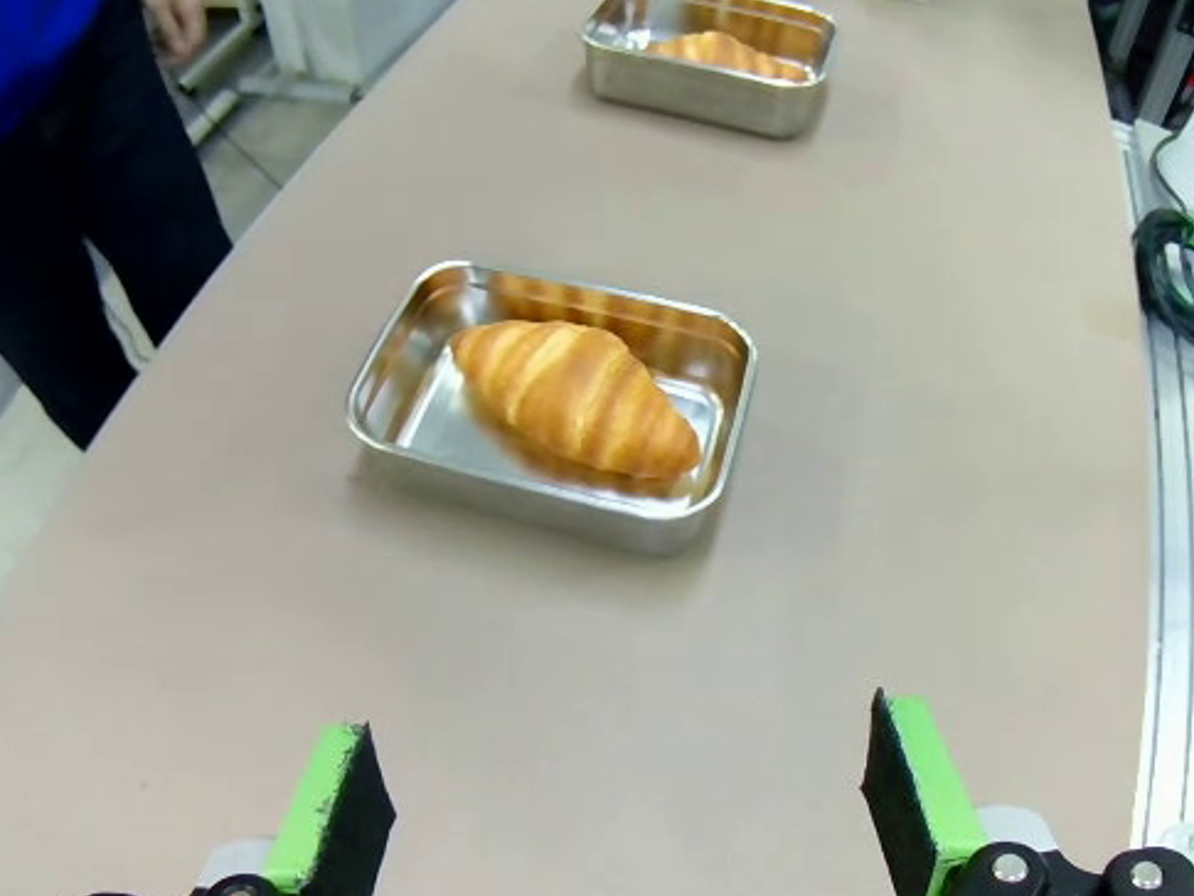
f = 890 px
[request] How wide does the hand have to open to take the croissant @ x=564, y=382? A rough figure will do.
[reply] 7 centimeters
